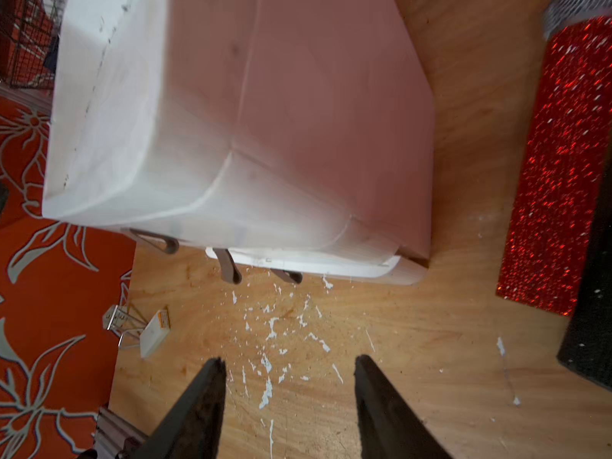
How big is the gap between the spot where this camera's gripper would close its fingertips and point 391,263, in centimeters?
12.7

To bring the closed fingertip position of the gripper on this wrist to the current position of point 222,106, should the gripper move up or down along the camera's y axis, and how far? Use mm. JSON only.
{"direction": "up", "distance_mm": 78}

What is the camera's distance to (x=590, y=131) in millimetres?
182

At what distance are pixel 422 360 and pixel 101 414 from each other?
31.75 inches

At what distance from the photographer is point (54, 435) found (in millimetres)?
581

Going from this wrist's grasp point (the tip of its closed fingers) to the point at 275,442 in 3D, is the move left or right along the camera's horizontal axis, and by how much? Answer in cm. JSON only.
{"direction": "left", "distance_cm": 3.2}

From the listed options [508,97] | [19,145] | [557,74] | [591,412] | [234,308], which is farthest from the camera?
[19,145]

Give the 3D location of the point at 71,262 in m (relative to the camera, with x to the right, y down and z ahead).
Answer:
(-0.645, 0.085, 0.662)

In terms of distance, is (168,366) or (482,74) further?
(168,366)

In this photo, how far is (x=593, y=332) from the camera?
16.4cm

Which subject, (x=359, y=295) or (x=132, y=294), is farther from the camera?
(x=132, y=294)

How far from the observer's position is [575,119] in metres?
0.190

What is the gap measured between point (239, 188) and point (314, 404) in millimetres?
292

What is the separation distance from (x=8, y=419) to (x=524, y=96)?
102.8 centimetres

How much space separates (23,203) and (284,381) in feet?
2.608

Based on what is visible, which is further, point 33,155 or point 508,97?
point 33,155

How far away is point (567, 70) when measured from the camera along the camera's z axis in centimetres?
19.7

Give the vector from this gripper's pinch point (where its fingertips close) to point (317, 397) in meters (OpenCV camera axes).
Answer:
(0.018, 0.125, 0.196)

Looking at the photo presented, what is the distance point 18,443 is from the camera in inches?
21.07

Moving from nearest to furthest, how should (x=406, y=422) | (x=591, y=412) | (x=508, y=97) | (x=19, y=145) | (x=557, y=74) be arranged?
1. (x=406, y=422)
2. (x=591, y=412)
3. (x=557, y=74)
4. (x=508, y=97)
5. (x=19, y=145)

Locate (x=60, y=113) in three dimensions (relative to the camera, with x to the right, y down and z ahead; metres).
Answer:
(-0.229, -0.100, 0.221)

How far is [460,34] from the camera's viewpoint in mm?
280

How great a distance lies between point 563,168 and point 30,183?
101.1cm

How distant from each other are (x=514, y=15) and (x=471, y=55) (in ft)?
0.136

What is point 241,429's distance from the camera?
347 mm

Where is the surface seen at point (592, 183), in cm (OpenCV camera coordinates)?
(18.2, -2.7, 17.7)

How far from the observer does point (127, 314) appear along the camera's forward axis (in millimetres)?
601
